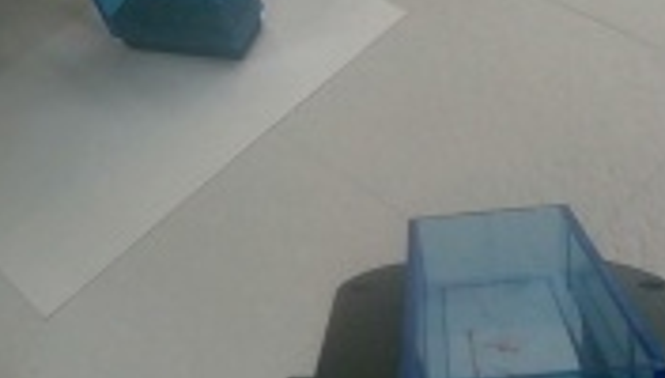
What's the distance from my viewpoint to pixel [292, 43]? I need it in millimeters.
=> 283
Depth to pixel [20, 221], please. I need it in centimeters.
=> 26.3
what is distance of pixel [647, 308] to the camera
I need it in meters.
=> 0.089
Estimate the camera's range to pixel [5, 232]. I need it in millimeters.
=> 261
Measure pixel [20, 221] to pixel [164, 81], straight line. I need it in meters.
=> 0.065
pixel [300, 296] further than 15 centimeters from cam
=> Yes
